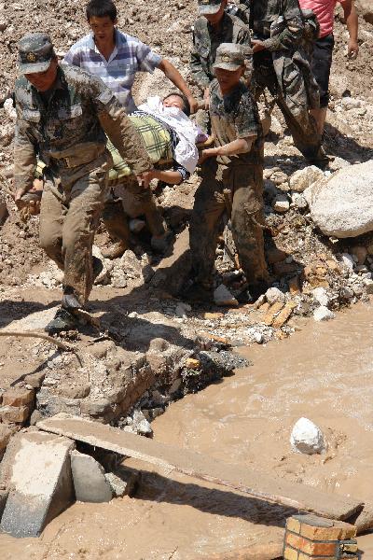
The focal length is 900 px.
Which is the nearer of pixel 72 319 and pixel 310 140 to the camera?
pixel 72 319

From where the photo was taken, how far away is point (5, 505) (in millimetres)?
4926

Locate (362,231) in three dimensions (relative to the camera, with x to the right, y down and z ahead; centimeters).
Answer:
(152, -42, 778)

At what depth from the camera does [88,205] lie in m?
5.94

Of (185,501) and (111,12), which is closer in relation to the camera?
(185,501)

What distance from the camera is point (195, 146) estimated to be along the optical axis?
6996 millimetres

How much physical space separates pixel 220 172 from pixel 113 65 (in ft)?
3.95

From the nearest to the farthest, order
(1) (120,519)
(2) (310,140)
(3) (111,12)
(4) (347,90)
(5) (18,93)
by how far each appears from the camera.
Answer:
1. (1) (120,519)
2. (5) (18,93)
3. (3) (111,12)
4. (2) (310,140)
5. (4) (347,90)

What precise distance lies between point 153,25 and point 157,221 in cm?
330

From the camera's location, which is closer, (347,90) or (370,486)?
(370,486)

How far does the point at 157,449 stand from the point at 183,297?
2605 mm

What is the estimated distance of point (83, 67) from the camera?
7.18 metres

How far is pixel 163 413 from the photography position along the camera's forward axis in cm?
605

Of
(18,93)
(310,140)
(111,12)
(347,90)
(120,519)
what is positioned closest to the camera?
(120,519)

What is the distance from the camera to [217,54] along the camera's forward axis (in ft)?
21.8

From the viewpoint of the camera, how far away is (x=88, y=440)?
5.09 metres

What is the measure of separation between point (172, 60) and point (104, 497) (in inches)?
231

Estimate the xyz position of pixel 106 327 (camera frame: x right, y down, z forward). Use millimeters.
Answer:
(-561, 331, 6324)

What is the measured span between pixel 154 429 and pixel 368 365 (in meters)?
1.71

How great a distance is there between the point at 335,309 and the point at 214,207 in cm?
137

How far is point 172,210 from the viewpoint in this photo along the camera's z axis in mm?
8094

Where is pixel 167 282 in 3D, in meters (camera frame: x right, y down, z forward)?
(-0.16, 0.02, 7.54)

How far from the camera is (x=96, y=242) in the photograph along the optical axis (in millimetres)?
8086
